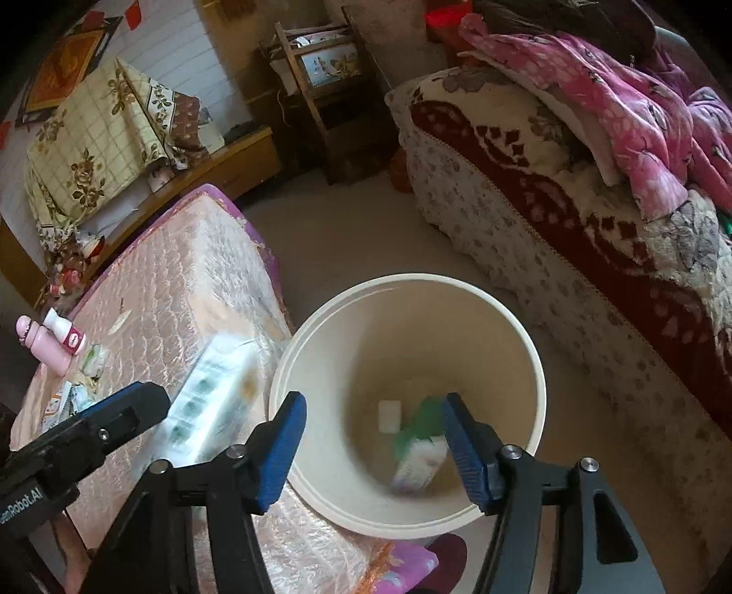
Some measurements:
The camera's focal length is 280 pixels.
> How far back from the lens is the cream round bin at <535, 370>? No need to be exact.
about 21 cm
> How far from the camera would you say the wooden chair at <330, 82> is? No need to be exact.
about 89 cm
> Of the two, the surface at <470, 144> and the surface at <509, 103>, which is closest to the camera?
the surface at <509, 103>
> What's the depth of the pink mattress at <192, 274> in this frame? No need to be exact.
about 29 cm
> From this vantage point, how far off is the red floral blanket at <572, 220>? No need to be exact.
about 29 cm
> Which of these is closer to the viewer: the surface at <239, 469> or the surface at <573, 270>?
the surface at <239, 469>
